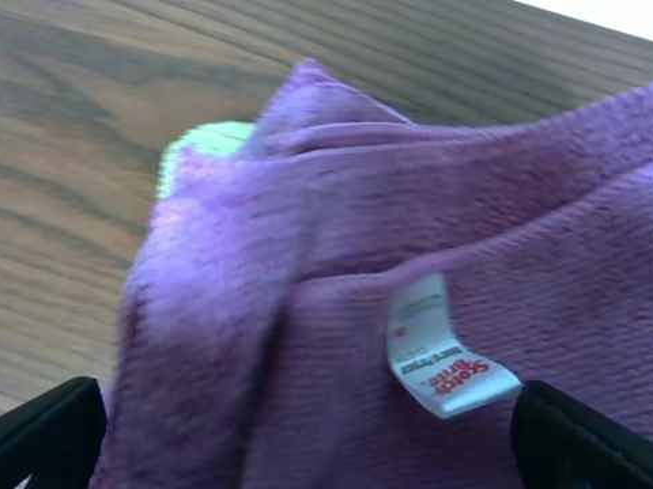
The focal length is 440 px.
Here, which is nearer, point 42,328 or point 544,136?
point 544,136

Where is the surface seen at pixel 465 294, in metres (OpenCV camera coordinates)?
(0.034, 0.012, 0.111)

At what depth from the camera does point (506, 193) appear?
11.7 centimetres

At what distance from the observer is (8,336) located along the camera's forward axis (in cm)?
14.0

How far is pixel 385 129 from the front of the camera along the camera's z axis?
0.119 metres

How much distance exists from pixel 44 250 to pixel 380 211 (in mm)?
117

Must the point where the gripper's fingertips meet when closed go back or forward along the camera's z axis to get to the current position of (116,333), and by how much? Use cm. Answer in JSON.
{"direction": "forward", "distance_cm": 4.8}

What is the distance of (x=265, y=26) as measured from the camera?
0.579 ft

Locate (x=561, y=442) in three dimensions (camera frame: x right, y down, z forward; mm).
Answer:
(42, 35, 81)

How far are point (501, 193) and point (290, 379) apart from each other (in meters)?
0.071

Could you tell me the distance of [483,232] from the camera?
0.117m

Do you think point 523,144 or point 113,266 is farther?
point 113,266

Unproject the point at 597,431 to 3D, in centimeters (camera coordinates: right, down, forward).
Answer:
(4.4, 3.0, 7.3)

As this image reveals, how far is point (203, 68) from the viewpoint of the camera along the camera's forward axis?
16.9 cm

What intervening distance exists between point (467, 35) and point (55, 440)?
195 millimetres

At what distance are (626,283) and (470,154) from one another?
0.157 ft

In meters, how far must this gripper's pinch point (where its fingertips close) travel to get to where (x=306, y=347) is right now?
0.012

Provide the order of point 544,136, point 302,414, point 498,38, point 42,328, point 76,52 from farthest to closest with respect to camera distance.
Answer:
point 498,38, point 76,52, point 42,328, point 544,136, point 302,414

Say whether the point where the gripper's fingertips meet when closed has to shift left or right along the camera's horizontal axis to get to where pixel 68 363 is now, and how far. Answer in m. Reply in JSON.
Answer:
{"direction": "left", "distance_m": 0.079}

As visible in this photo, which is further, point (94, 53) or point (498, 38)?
point (498, 38)

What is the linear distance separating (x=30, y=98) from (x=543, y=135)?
0.573 ft

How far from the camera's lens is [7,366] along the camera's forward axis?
5.41 inches

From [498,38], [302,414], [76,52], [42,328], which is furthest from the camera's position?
[498,38]

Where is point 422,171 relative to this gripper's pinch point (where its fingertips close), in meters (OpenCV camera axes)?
(0.031, -0.053, 0.021)

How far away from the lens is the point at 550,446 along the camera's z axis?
0.084 m

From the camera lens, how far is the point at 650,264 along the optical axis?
106 millimetres
